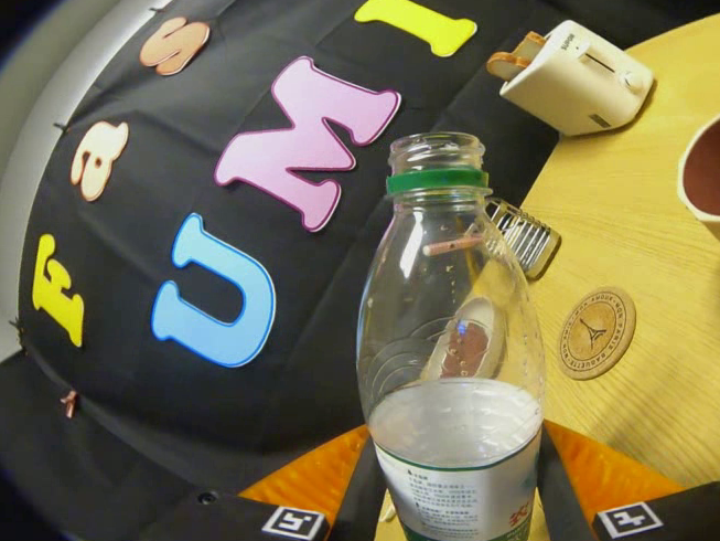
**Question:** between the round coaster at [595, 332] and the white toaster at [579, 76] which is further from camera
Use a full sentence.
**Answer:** Between the round coaster at [595, 332] and the white toaster at [579, 76], the one lying at greater depth is the white toaster.

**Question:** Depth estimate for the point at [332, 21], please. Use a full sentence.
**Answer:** The distance between the lens and the point at [332, 21] is 64.7 cm.

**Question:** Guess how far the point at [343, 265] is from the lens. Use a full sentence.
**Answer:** From the viewpoint of this photo, the point at [343, 265] is 67.9 cm away.

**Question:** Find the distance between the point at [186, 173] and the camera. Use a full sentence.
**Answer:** In this image, the depth of the point at [186, 173] is roughly 70.1 cm.

